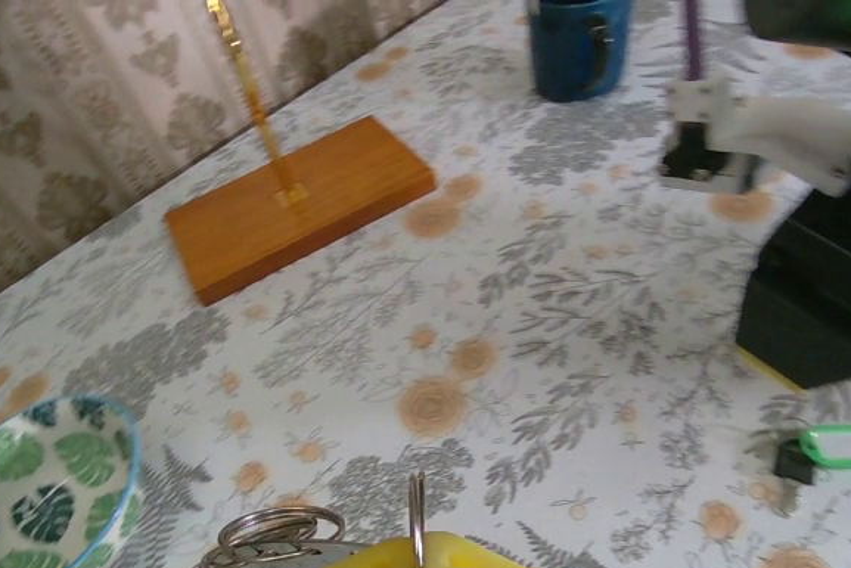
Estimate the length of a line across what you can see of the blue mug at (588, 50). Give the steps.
Physical size ≈ 7.9 cm
Edges: (531, 50), (626, 50)
Size in the image = 626 - 531 = 95 px
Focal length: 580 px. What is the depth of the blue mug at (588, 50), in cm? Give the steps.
Distance from the camera = focal length × physical size / size in the image = 580 × 7.9 / 95 = 48.2 cm
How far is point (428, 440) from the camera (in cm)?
33.5
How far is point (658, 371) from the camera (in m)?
0.331
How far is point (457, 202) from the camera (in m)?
0.459
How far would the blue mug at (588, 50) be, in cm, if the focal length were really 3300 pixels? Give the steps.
Distance from the camera = focal length × physical size / size in the image = 3300 × 7.9 / 95 = 274.4 cm
